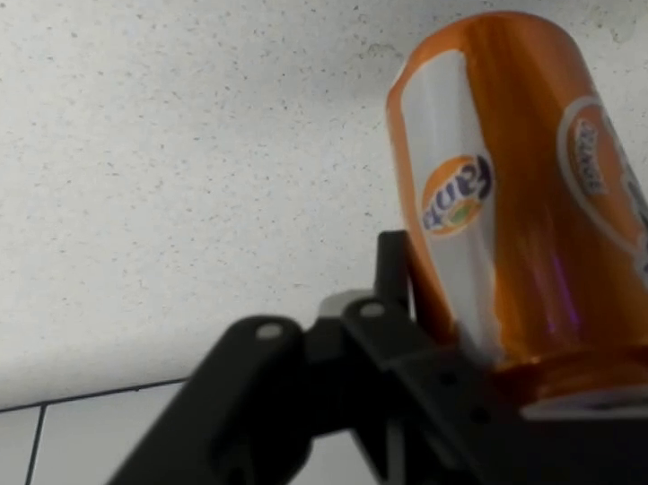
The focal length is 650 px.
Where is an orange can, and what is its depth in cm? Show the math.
Position in the image: (520, 174)
Edge pixels: (413, 270), (637, 182)
Span in pixels = √((637 − 413)² + (270 − 182)²) = 241 px
Physical span ≈ 5.4 cm
Distance from the camera = focal length × physical span / span in pixels = 650 × 5.4 / 241 = 14.6 cm
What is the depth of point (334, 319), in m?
0.126
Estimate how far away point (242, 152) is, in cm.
41.9
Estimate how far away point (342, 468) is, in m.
0.555
